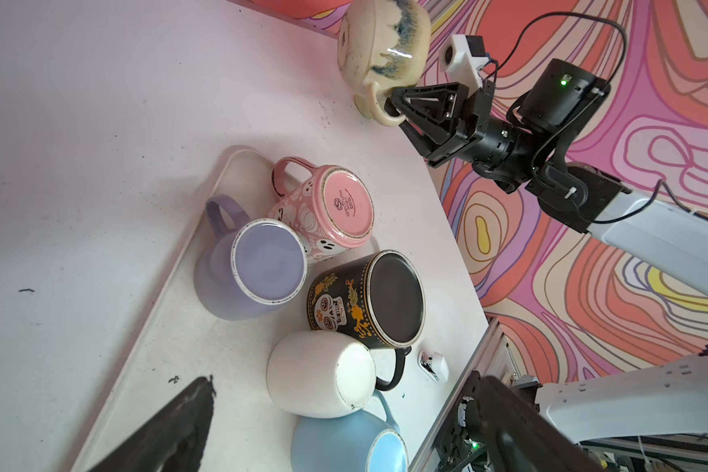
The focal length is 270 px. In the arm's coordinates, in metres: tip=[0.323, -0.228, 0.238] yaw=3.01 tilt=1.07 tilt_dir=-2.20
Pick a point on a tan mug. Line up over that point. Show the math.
Tan mug: at (385, 27)
Going straight down, the gripper lands at: (182, 381)
Gap right in the image ≈ 0.076 m
Gap up in the image ≈ 0.303 m
Image right, in the arm's axes = (cos(yaw), sin(yaw)) = (cos(3.01), sin(3.01)) = (-0.991, 0.131)
Image up, in the arm's axes = (-sin(yaw), cos(yaw)) = (-0.131, -0.991)
Move = gap right * image right + gap up * image up = 0.076 * (-0.991, 0.131) + 0.303 * (-0.131, -0.991) = (-0.115, -0.290) m
Goal = tip + move = (0.323, -0.228) + (-0.115, -0.290) = (0.208, -0.518) m
Length of the move = sqrt((-0.115)^2 + (-0.290)^2) = 0.312 m
Lined up before moving (within 0.02 m)? 0.312 >= 0.02, so no
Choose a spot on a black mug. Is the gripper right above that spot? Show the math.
Black mug: at (366, 298)
Going straight down, the gripper lands at: (182, 381)
Gap right in the image ≈ 0.127 m
Gap up in the image ≈ 0.068 m
Image right, in the arm's axes = (cos(yaw), sin(yaw)) = (cos(3.01), sin(3.01)) = (-0.991, 0.131)
Image up, in the arm's axes = (-sin(yaw), cos(yaw)) = (-0.131, -0.991)
Move = gap right * image right + gap up * image up = 0.127 * (-0.991, 0.131) + 0.068 * (-0.131, -0.991) = (-0.135, -0.051) m
Goal = tip + move = (0.323, -0.228) + (-0.135, -0.051) = (0.188, -0.279) m
Length of the move = sqrt((-0.135)^2 + (-0.051)^2) = 0.144 m
Lined up (within 0.02 m)? 0.144 >= 0.02, so no
